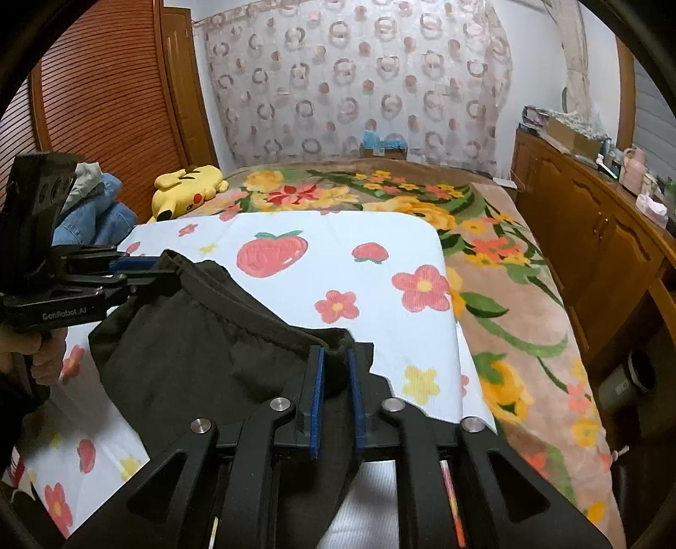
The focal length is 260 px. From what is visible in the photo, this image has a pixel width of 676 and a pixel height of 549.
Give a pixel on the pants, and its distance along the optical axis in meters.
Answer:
(199, 351), 0.161 meters

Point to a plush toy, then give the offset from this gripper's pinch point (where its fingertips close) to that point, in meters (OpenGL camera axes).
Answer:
(186, 190), offset (-0.570, 0.440, -0.769)

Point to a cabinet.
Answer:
[592, 237]

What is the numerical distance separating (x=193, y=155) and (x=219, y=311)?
1345mm

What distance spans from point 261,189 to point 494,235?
0.903m

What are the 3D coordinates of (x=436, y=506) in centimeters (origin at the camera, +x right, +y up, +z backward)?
(2.3, -4.6, -4.1)

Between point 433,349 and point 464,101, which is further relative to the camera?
point 464,101

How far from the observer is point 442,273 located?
0.693ft

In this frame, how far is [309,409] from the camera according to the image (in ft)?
0.255

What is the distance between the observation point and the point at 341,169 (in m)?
1.125

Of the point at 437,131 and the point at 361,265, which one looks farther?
the point at 437,131

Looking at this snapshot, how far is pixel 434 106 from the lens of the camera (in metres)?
1.316

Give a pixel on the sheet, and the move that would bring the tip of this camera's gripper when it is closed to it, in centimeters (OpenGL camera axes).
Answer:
[338,262], offset (0.6, 6.4, -11.7)

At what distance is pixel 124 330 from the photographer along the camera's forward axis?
0.547 feet

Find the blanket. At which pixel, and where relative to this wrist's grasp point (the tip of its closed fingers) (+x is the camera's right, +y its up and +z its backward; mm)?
(520, 321), offset (380, -21, -315)

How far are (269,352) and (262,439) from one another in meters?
0.093

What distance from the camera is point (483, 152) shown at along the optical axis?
1375 mm

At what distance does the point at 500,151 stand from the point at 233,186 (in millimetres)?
1641

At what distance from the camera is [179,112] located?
35.83 inches

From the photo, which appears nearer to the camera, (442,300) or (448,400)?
(448,400)

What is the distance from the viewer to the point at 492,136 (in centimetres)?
128.7

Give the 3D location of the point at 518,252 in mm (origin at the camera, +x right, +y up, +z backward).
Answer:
(519, 113, -611)
